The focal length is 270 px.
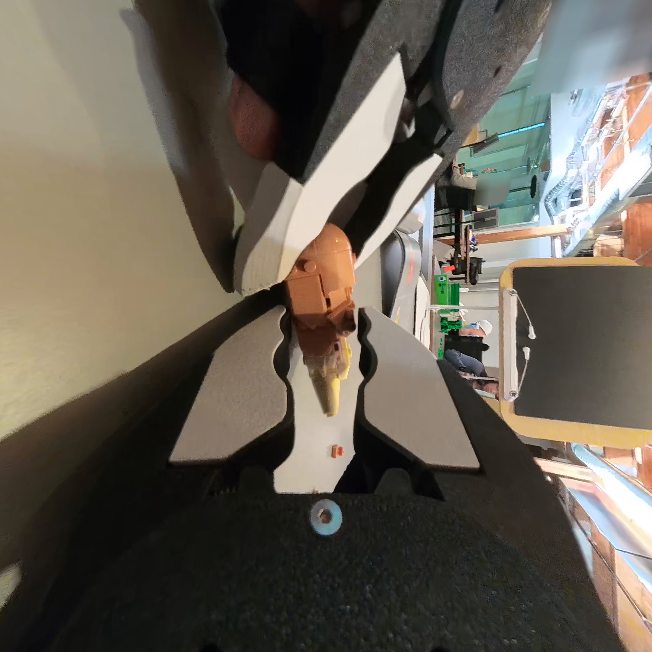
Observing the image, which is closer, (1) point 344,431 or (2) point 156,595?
(2) point 156,595

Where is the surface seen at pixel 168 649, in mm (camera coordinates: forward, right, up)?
(36, -21, -43)

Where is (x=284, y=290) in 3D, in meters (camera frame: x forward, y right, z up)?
(0.151, -0.023, 0.020)

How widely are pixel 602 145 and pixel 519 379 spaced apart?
665.6 cm

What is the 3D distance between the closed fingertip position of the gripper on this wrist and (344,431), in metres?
0.134

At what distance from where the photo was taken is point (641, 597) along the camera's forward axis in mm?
3652

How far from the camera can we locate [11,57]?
6.5cm

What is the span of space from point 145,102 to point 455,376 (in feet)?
0.448

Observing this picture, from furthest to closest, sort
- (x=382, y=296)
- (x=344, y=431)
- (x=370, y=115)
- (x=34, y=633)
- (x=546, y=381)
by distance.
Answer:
(x=546, y=381) > (x=382, y=296) > (x=344, y=431) > (x=370, y=115) > (x=34, y=633)

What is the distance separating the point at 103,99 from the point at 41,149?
26 millimetres

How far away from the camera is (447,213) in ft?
14.577

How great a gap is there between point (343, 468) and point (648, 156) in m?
4.842

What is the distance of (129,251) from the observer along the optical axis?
87mm

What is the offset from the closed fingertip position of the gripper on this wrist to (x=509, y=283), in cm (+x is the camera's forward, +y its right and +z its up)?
(39.9, 36.4, 7.7)

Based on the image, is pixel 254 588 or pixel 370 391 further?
pixel 370 391

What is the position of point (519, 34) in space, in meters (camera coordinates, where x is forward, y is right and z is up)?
(0.093, 0.066, 0.099)

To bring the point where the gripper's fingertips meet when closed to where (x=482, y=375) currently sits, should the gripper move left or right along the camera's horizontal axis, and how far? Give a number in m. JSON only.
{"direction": "right", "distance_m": 1.325}

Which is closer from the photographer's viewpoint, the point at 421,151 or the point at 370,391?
the point at 370,391

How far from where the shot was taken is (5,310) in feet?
0.211

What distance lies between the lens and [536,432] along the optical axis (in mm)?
500

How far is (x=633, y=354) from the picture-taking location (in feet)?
1.597

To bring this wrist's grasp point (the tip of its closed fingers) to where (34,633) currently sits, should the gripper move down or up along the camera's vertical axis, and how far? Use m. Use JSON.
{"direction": "down", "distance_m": 0.053}

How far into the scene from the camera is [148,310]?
0.093 meters

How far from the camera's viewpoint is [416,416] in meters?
0.074

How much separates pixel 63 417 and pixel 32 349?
0.020 m

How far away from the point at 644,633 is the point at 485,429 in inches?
270.44

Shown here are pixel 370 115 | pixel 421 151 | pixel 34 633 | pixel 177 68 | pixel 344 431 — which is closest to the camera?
pixel 34 633
